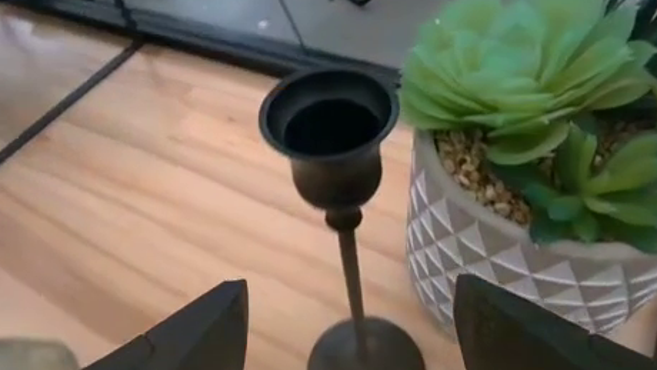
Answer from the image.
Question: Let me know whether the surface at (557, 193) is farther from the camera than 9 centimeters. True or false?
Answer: True.

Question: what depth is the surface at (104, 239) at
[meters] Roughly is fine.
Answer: 0.35 meters.

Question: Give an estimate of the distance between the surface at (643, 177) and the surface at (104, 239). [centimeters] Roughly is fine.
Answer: 34 centimeters.

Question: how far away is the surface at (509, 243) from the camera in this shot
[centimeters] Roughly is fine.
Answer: 18 centimeters.

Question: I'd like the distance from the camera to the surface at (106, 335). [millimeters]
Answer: 300 millimeters.

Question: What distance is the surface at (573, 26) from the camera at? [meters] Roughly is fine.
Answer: 0.19 meters.

